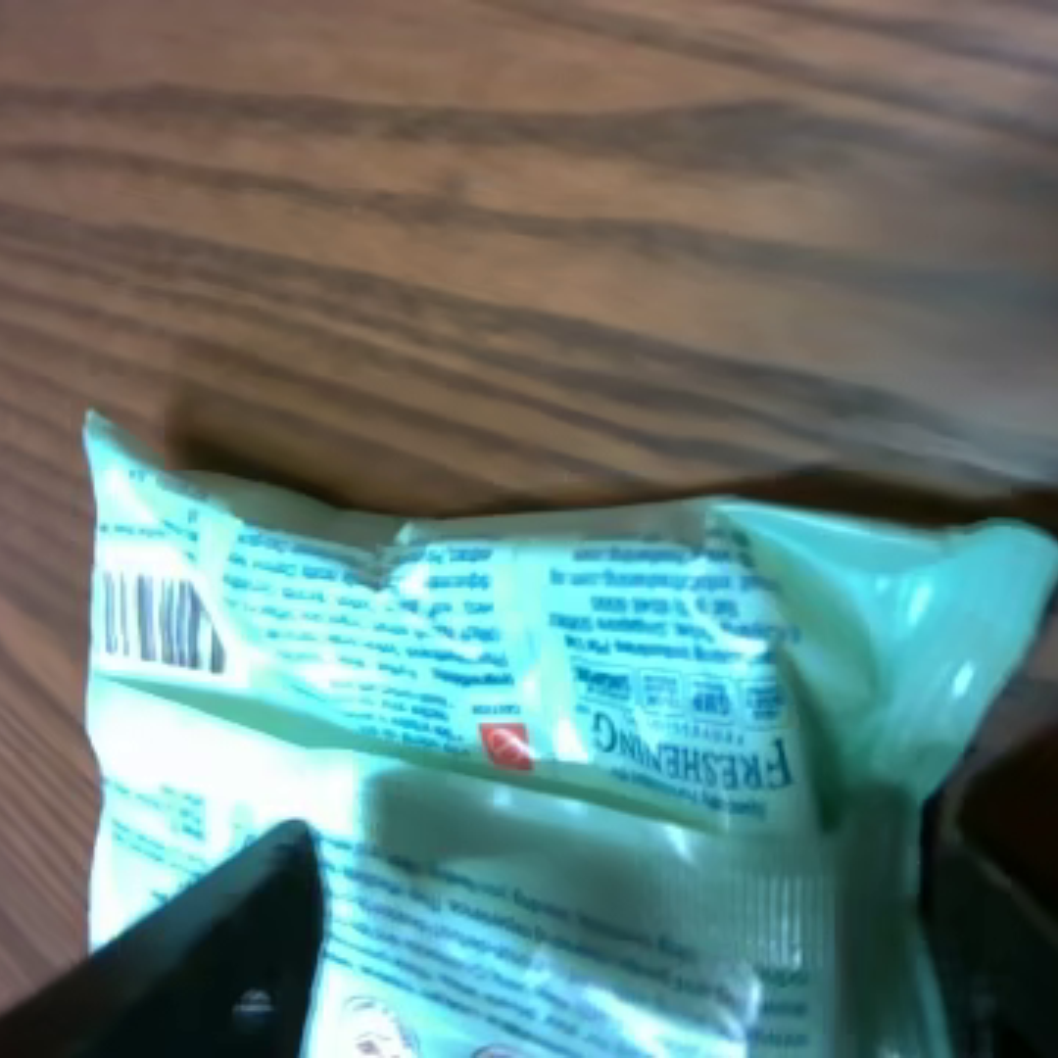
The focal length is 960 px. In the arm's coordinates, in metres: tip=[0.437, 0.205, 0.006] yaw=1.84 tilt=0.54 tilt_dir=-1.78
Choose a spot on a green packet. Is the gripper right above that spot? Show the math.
Green packet: pixel (606, 721)
Going straight down, the gripper lands at: (624, 874)
Offset right in the picture ≈ -0.003 m
Offset up in the picture ≈ 0.015 m
Picture right, in the arm's axes = (cos(yaw), sin(yaw)) = (cos(1.84), sin(1.84)) = (-0.266, 0.964)
Picture up, in the arm's axes = (-sin(yaw), cos(yaw)) = (-0.964, -0.266)
Move = offset right * picture right + offset up * picture up = -0.003 * (-0.266, 0.964) + 0.015 * (-0.964, -0.266) = (-0.014, -0.007) m
Goal = tip + move = (0.437, 0.205) + (-0.014, -0.007) = (0.423, 0.198) m
Length of the move = sqrt((-0.014)^2 + (-0.007)^2) = 0.016 m
Lined up (within 0.02 m)? 0.016 < 0.02, so yes
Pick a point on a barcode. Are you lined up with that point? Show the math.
Barcode: pixel (154, 618)
Going straight down, the gripper lands at: (624, 874)
Offset right in the picture ≈ -0.075 m
Offset up in the picture ≈ 0.014 m
Picture right, in the arm's axes = (cos(yaw), sin(yaw)) = (cos(1.84), sin(1.84)) = (-0.266, 0.964)
Picture up, in the arm's axes = (-sin(yaw), cos(yaw)) = (-0.964, -0.266)
Move = offset right * picture right + offset up * picture up = -0.075 * (-0.266, 0.964) + 0.014 * (-0.964, -0.266) = (0.006, -0.076) m
Goal = tip + move = (0.437, 0.205) + (0.006, -0.076) = (0.443, 0.129) m
Length of the move = sqrt(0.006^2 + (-0.076)^2) = 0.076 m
Lined up (within 0.02 m)? 0.076 >= 0.02, so no
